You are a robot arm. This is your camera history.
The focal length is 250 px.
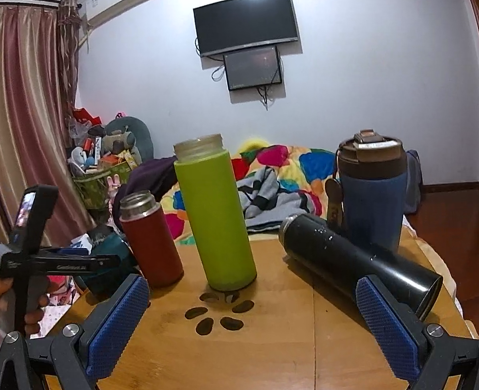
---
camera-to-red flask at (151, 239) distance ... 30 cm
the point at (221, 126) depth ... 193 cm
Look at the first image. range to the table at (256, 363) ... 18 cm
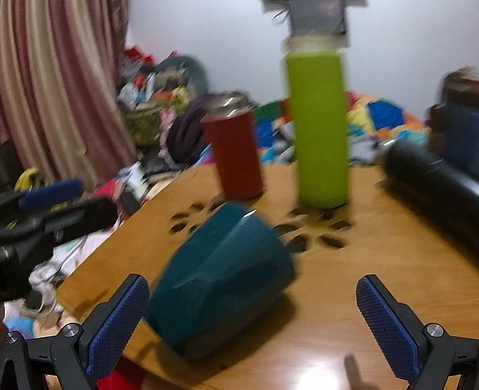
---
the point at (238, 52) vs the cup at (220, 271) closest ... The cup at (220, 271)
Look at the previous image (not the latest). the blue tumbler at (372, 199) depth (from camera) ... 23 cm
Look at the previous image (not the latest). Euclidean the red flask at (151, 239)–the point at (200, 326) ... 13 cm
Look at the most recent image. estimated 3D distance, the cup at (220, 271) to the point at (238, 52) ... 202 cm
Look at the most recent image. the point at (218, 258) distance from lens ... 13 cm
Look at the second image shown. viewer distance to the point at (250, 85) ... 188 cm
